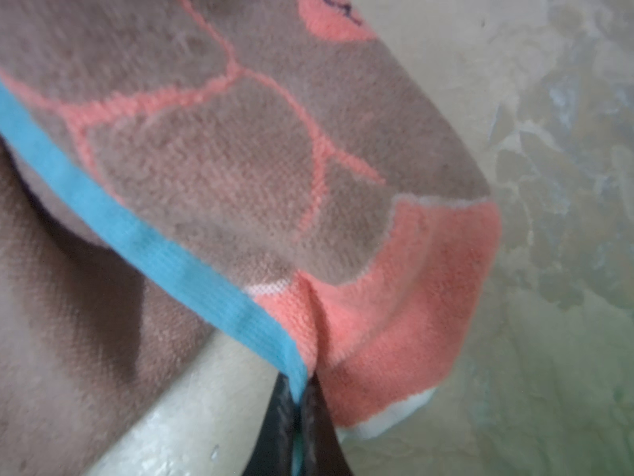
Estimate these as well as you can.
- How much distance separates the camera from the spot at pixel (371, 392)?
- Somewhere near 9.3 cm.
- How much distance separates the camera from the spot at pixel (172, 453)?
- Somewhere near 8.9 cm.
- How much distance separates the camera from the spot at pixel (59, 334)?
- Somewhere near 7.1 cm.
- How much distance separates the camera from the spot at pixel (522, 163)?
- Somewhere near 12.9 cm.
- How much distance separates the camera from the spot at pixel (4, 276)?
- Somewhere near 6.6 cm.
- How much distance separates the camera from the spot at pixel (162, 386)?
- Somewhere near 8.7 cm.
- Roughly how far is the spot at pixel (522, 163) from the spot at pixel (59, 334) in the actual scene?
- It comes to 18.5 cm.
